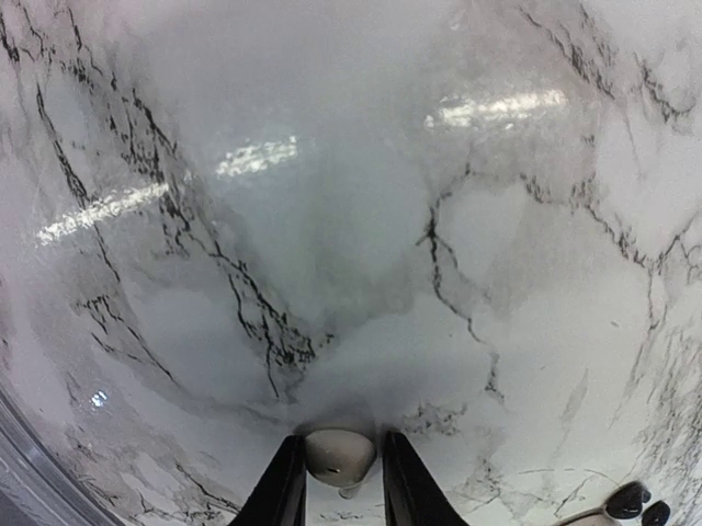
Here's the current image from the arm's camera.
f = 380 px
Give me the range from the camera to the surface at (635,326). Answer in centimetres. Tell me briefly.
The surface at (635,326) has a depth from the camera of 7.7cm.
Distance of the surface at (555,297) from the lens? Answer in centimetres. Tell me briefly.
The surface at (555,297) has a depth from the camera of 7.4cm.
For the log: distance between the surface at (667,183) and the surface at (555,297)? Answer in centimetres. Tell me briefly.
Between the surface at (667,183) and the surface at (555,297), the distance is 3.9cm.
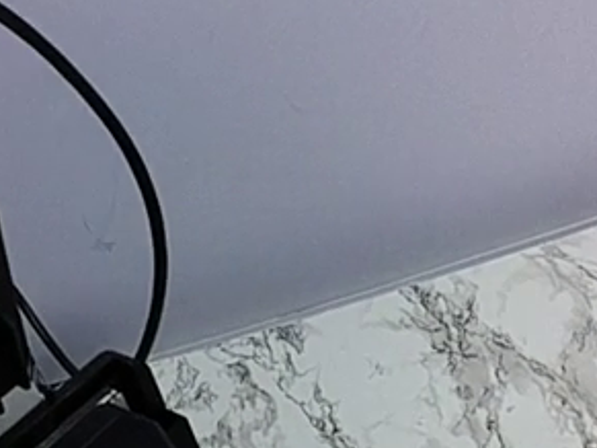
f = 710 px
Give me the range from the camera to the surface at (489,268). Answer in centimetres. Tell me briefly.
The surface at (489,268) has a depth from the camera of 62.4cm.
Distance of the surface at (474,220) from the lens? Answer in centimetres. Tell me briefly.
The surface at (474,220) has a depth from the camera of 70.5cm.
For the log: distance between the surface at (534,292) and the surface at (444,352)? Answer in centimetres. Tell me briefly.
Between the surface at (534,292) and the surface at (444,352), the distance is 10.8cm.
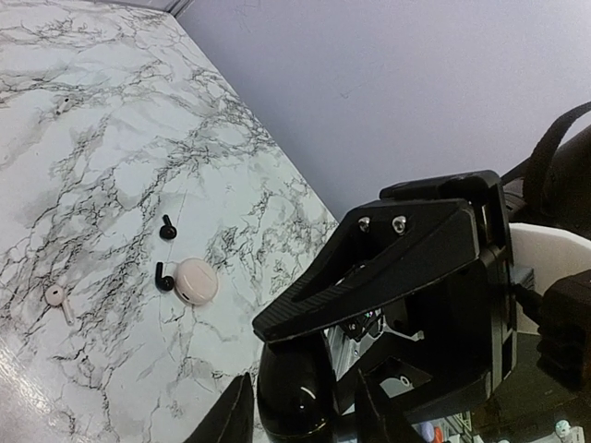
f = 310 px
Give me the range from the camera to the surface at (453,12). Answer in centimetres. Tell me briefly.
The surface at (453,12) has a depth from the camera of 48.4cm.
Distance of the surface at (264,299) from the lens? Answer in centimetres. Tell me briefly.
The surface at (264,299) has a depth from the camera of 39.0cm.
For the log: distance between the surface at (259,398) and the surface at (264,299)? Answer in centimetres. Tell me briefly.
Between the surface at (259,398) and the surface at (264,299), the distance is 30.9cm.
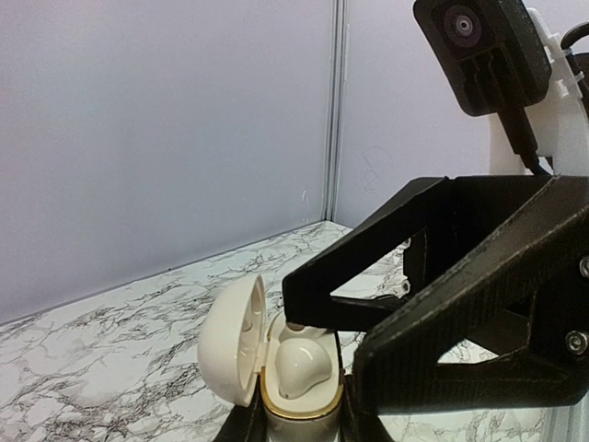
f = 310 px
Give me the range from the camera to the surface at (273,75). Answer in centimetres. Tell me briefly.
The surface at (273,75) has a depth from the camera of 72.5cm.
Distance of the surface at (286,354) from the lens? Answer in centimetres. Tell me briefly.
The surface at (286,354) has a depth from the camera of 8.0cm.
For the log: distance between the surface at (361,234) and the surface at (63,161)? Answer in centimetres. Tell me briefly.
Between the surface at (361,234) and the surface at (63,161), the distance is 56.8cm.
